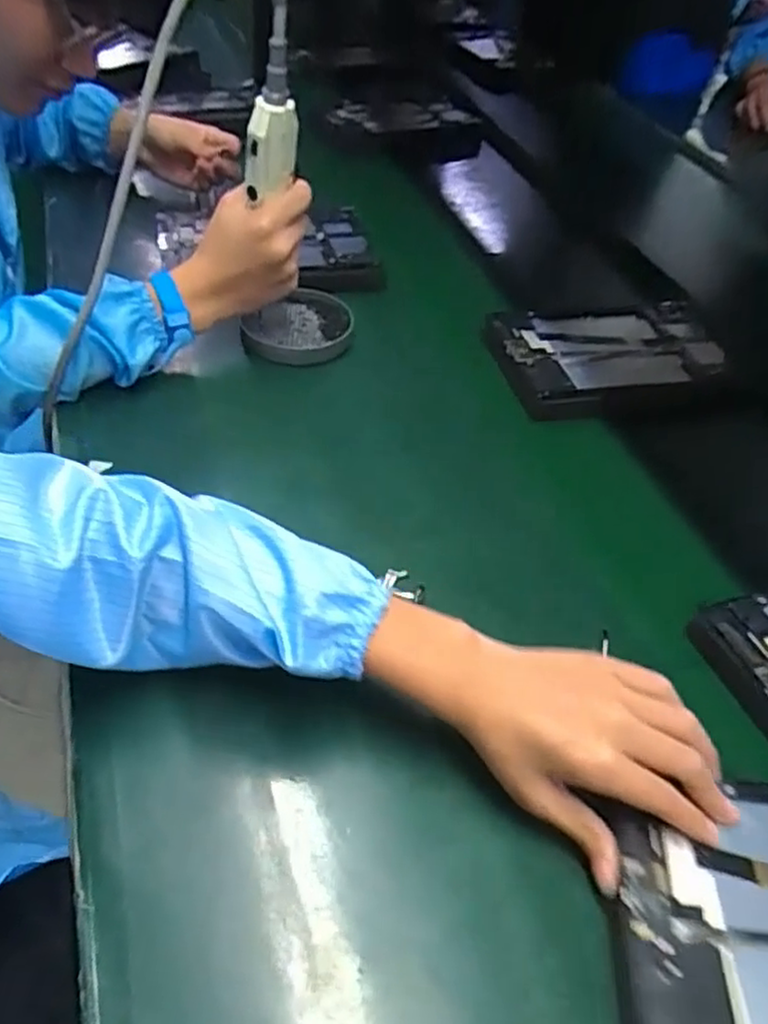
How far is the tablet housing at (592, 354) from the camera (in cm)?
72.9
